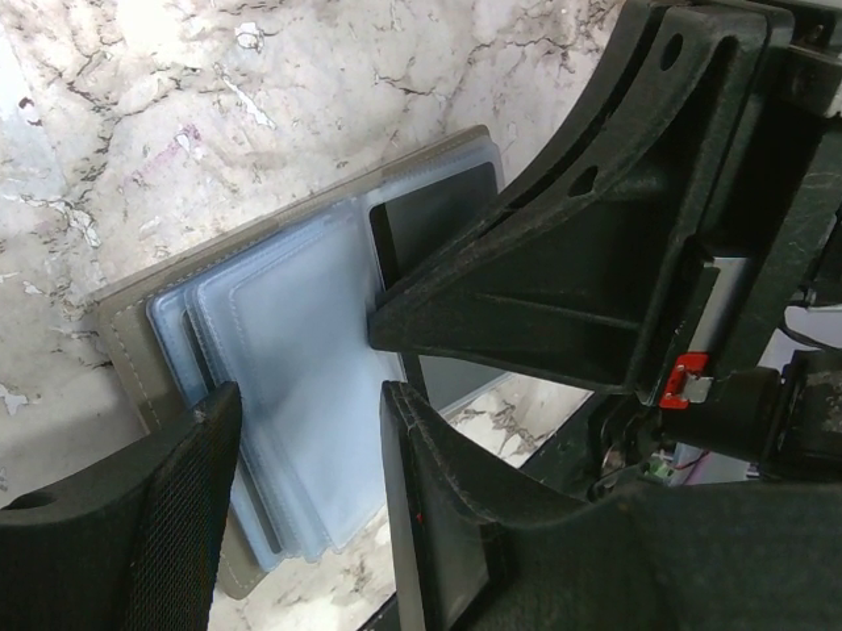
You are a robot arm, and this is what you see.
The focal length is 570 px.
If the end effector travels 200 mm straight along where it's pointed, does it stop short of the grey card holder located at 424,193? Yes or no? No.
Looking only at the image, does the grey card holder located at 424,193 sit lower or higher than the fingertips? Higher.
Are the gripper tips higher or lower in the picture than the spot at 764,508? Higher.
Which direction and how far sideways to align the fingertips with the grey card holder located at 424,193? Right by 37 mm.
